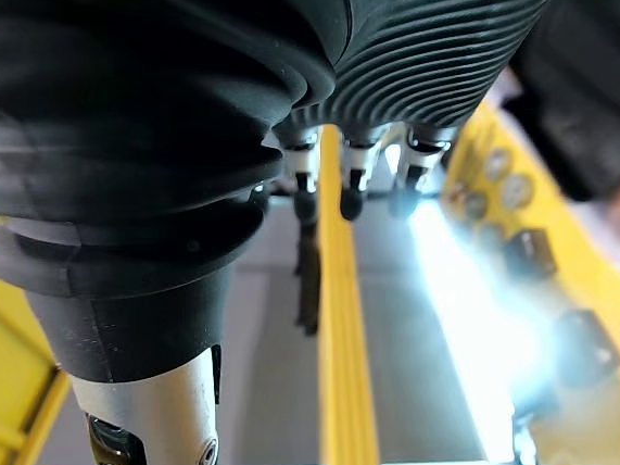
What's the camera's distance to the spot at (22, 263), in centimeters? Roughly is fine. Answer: 5cm
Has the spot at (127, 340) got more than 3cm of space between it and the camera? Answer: Yes
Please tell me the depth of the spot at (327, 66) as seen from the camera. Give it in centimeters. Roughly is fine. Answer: 7cm
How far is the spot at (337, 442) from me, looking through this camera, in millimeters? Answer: 368mm
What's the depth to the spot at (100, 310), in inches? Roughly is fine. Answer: 2in
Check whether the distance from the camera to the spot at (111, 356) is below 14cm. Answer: Yes
